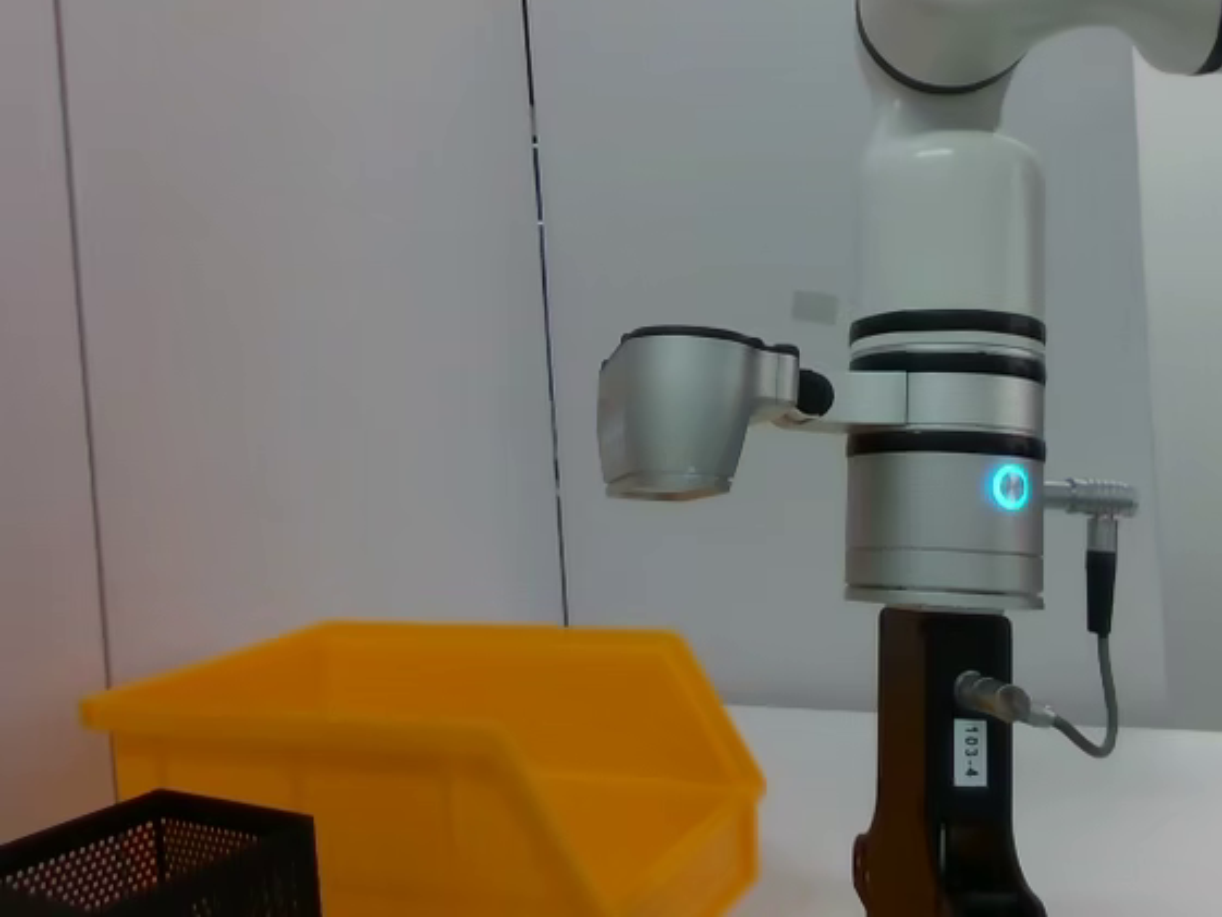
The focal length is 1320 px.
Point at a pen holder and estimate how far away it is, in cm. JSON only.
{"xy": [153, 854], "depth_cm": 40.9}
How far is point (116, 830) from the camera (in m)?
0.40
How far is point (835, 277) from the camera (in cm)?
86.4
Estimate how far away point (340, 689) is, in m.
0.60
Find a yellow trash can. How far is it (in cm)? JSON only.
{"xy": [438, 746], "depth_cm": 42.7}
